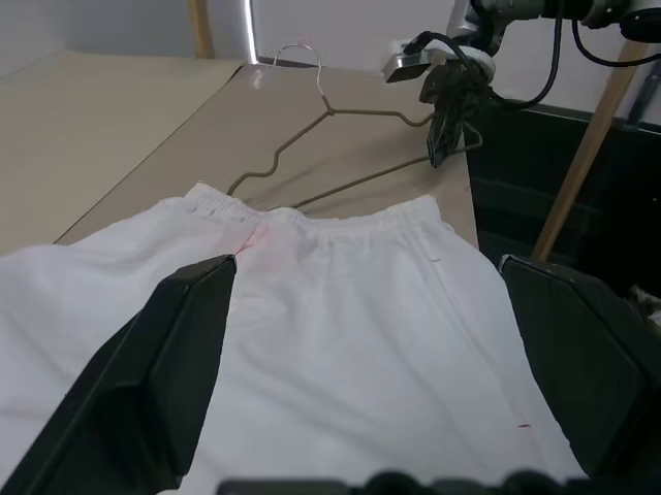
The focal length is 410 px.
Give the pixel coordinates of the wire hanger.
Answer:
[341, 144]

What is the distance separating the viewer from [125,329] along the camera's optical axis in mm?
68

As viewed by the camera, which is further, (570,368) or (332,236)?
(332,236)

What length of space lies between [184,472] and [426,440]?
0.665 feet

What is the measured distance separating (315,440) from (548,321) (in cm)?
19.1

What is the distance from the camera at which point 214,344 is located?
0.09 metres

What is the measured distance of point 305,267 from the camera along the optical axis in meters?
0.35

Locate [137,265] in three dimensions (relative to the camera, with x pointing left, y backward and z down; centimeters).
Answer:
(16.6, -34.9, 1.5)

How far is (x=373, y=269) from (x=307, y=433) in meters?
0.15

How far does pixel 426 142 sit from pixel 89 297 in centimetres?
42.2

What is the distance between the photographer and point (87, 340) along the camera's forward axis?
29.4 cm

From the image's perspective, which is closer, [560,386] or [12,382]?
[560,386]

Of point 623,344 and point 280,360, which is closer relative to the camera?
point 623,344

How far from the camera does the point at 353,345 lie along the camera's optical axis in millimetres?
288

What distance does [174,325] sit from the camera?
0.224ft

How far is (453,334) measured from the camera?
29.8 centimetres

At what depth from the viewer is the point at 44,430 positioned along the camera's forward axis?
0.06 meters

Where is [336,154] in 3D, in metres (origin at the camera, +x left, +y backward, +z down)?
(-0.006, -0.517, -0.119)
